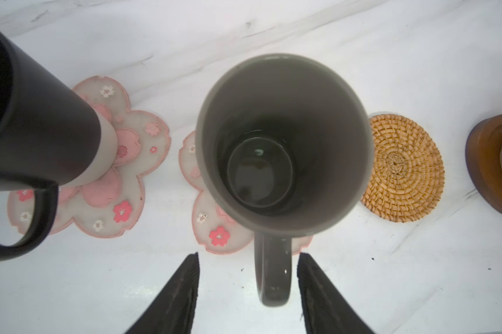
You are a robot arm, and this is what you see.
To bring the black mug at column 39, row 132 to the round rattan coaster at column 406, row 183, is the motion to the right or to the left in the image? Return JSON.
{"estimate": "right"}
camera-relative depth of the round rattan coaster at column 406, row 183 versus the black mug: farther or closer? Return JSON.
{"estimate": "farther"}
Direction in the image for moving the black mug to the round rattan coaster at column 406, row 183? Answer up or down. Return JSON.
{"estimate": "down"}
